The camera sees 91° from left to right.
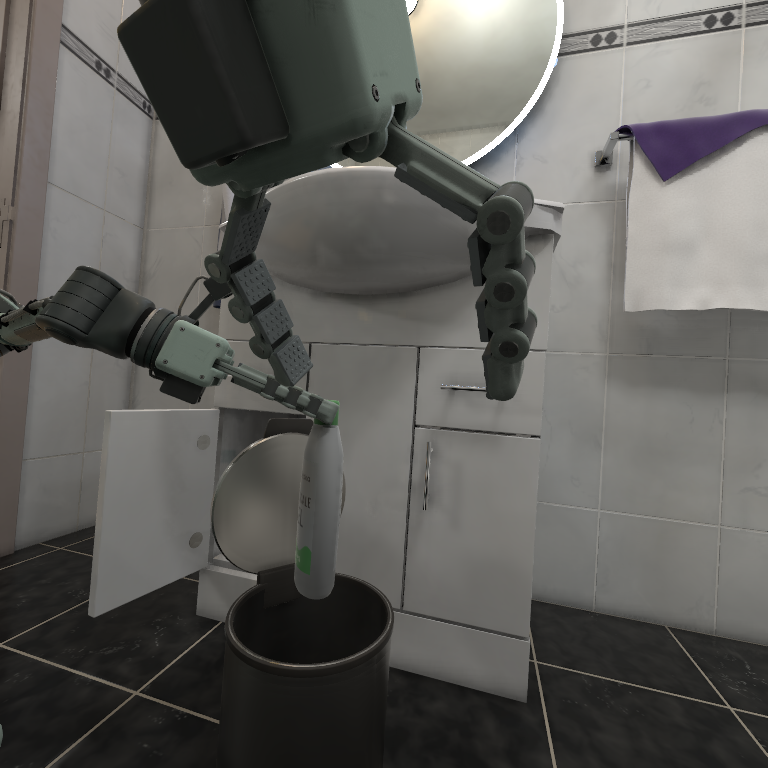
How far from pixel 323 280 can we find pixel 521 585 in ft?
2.127

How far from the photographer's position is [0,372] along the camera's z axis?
97.6 centimetres

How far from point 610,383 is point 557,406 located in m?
0.136

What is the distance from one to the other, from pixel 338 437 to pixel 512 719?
56.4 centimetres

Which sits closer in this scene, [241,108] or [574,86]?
[241,108]

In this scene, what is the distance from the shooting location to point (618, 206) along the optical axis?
956 millimetres

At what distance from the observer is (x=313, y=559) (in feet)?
1.330

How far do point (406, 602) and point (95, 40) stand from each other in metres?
1.790

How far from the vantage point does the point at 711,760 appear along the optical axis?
1.814ft

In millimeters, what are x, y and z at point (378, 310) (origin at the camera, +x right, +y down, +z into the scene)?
(-11, -142, 732)

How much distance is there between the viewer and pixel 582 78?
99.0cm

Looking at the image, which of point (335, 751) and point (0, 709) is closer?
point (335, 751)

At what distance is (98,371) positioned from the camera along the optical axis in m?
1.231

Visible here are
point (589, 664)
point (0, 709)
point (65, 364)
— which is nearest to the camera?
point (0, 709)

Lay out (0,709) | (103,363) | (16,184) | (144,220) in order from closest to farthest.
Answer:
(0,709) → (16,184) → (103,363) → (144,220)

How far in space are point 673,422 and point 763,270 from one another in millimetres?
363

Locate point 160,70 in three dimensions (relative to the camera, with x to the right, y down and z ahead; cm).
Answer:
(-6.1, -8.5, 10.2)

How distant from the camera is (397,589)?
2.297 feet

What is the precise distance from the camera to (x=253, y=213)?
0.571 feet

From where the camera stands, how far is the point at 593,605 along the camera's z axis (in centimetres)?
93.5

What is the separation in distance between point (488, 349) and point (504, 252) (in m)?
0.042

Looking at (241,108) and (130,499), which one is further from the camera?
(130,499)

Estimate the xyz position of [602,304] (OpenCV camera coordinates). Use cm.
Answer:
(55.3, -20.1, 95.6)
